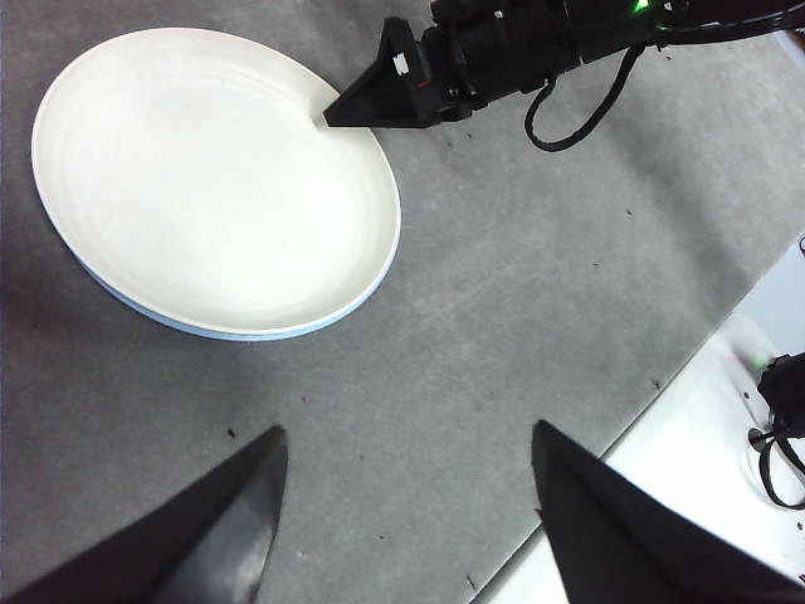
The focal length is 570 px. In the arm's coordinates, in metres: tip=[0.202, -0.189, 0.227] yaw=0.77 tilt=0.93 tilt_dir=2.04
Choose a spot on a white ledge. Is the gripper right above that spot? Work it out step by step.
White ledge: at (705, 466)
Going straight down, the gripper lands at: (264, 549)
Offset right in the image ≈ 0.326 m
Offset up in the image ≈ 0.074 m
Image right, in the arm's axes = (cos(yaw), sin(yaw)) = (cos(0.77), sin(0.77)) = (0.718, 0.696)
Image up, in the arm's axes = (-sin(yaw), cos(yaw)) = (-0.696, 0.718)
Move = offset right × image right + offset up × image up = 0.326 × (0.718, 0.696) + 0.074 × (-0.696, 0.718) = (0.183, 0.280) m
New position = tip + move = (0.202, -0.189) + (0.183, 0.280) = (0.385, 0.091) m
Length of the move = √(0.183² + 0.280²) = 0.334 m
Lined up (within 0.02 m)? 0.334 ≥ 0.02, so no
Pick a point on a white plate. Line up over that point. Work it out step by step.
White plate: at (206, 176)
Going straight down, the gripper lands at: (264, 549)
Offset right in the image ≈ -0.064 m
Offset up in the image ≈ 0.203 m
Image right, in the arm's axes = (cos(yaw), sin(yaw)) = (cos(0.77), sin(0.77)) = (0.718, 0.696)
Image up, in the arm's axes = (-sin(yaw), cos(yaw)) = (-0.696, 0.718)
Move = offset right × image right + offset up × image up = -0.064 × (0.718, 0.696) + 0.203 × (-0.696, 0.718) = (-0.187, 0.101) m
New position = tip + move = (0.202, -0.189) + (-0.187, 0.101) = (0.015, -0.088) m
Length of the move = √((-0.187)² + 0.101²) = 0.213 m
Lined up before the move (within 0.02 m)? 0.213 ≥ 0.02, so no
